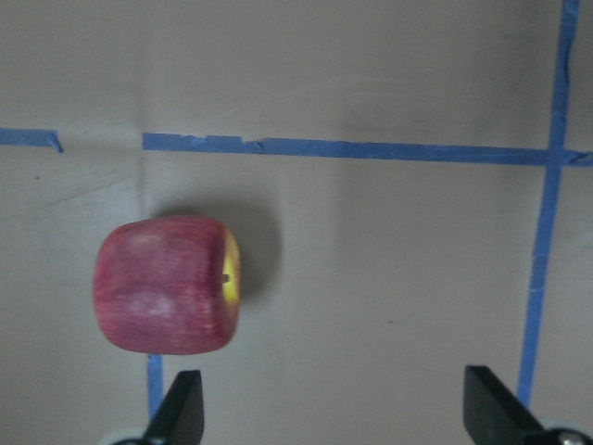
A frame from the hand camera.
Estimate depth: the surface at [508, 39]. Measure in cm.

24.8

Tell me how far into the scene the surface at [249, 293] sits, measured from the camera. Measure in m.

0.275

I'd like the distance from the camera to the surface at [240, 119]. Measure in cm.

25.6

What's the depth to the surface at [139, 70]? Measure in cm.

25.1

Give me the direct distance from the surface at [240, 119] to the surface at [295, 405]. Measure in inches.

7.5

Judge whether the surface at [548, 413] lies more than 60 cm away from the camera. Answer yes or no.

no

